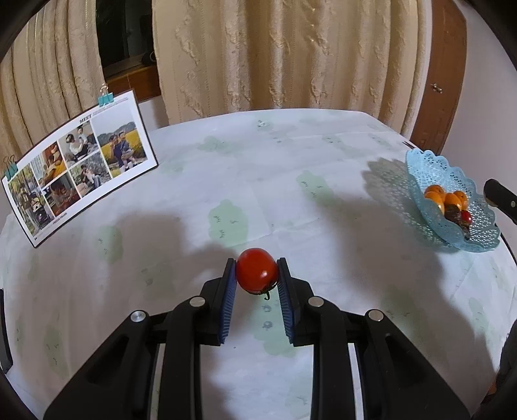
Which of these is closer to the viewer: the red tomato at [257, 268] or the light blue lattice basket?

The red tomato

width of the red tomato at [257, 268]?

0.025m

How far is it from the light blue lattice basket at [419, 163] over to the red tomato at [257, 268]?

0.334m

